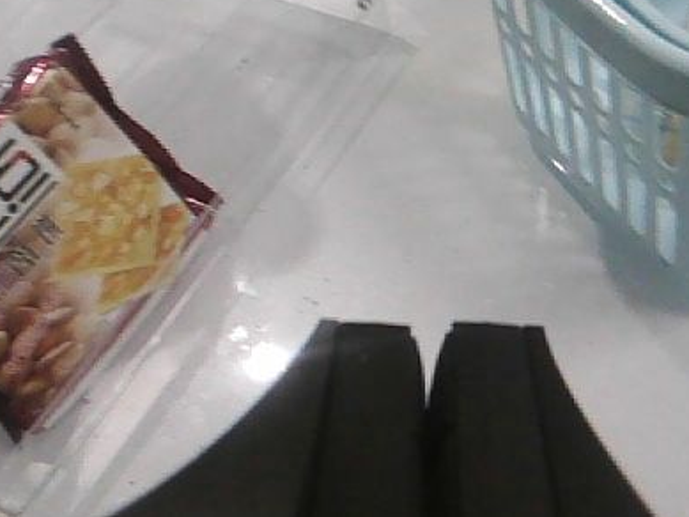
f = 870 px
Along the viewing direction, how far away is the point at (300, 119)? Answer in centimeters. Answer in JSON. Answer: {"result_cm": 52.2}
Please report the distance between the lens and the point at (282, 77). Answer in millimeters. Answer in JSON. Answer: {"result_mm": 545}
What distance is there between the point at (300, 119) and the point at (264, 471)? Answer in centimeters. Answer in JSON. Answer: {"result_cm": 45.2}
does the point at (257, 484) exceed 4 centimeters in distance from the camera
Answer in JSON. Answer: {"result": true}
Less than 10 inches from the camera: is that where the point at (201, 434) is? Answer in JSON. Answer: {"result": false}
